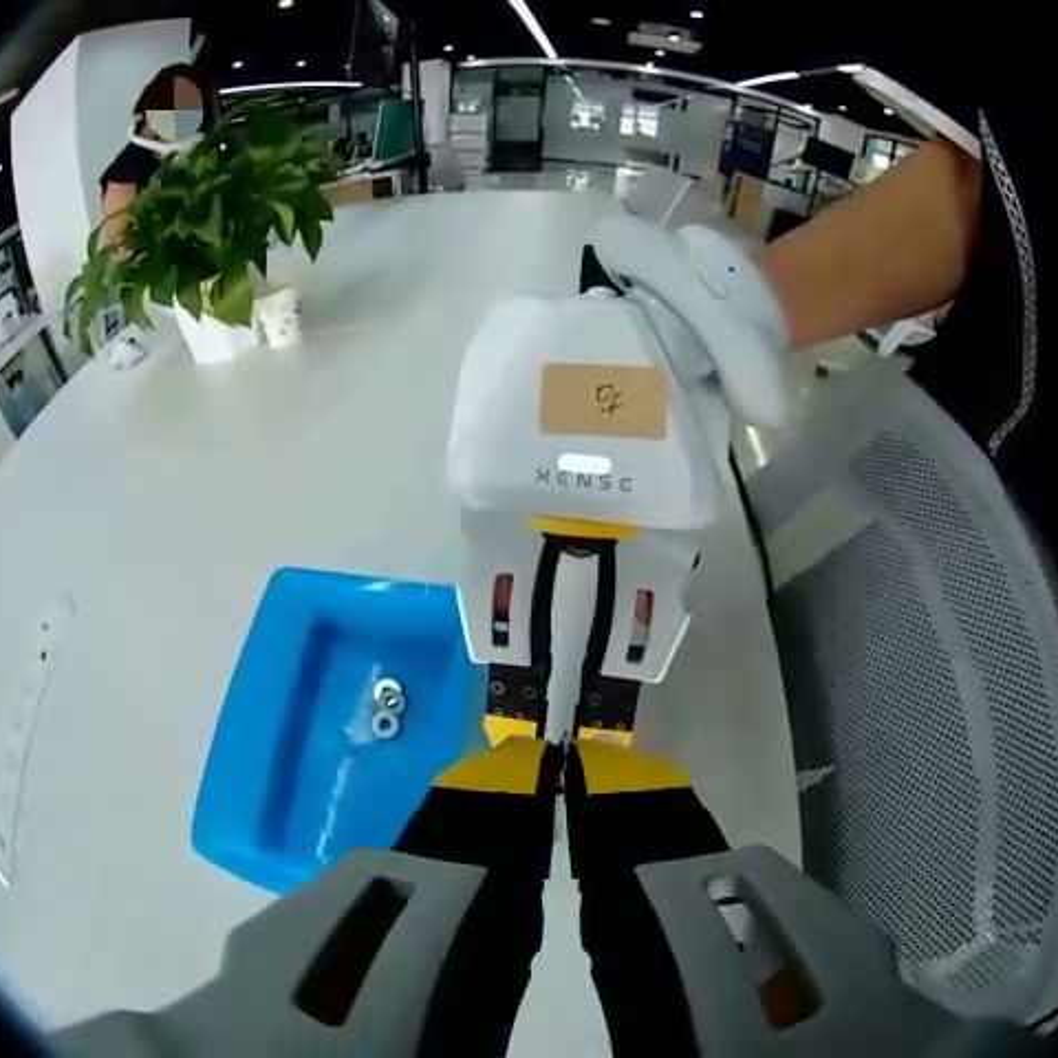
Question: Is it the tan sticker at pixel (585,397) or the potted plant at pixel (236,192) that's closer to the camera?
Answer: Looks like the tan sticker.

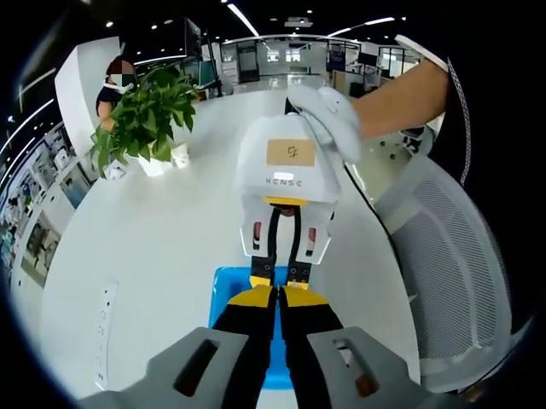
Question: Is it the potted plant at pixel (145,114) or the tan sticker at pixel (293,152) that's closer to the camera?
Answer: Looks like the tan sticker.

